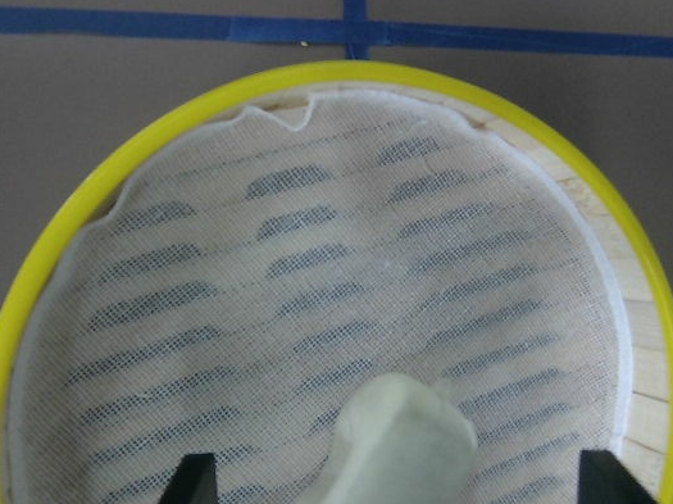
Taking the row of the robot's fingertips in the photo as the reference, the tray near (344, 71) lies above it.
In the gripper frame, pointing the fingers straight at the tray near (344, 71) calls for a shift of 1.3 cm left and 11.0 cm up.
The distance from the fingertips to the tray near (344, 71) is 11.6 cm.
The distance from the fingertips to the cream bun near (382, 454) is 4.5 cm.
